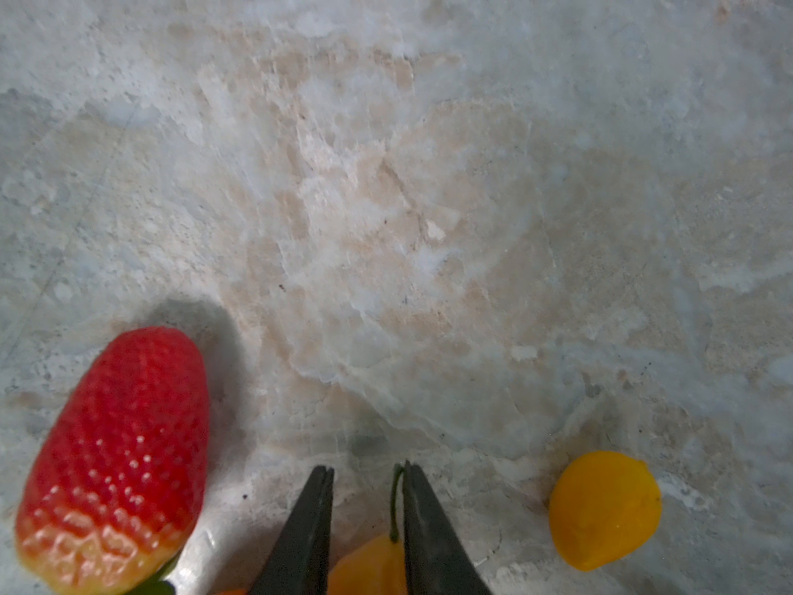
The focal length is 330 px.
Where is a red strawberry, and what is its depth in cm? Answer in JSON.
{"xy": [111, 503], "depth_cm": 7.5}
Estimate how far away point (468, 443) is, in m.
0.12
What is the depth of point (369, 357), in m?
0.12
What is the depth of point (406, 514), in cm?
8.9
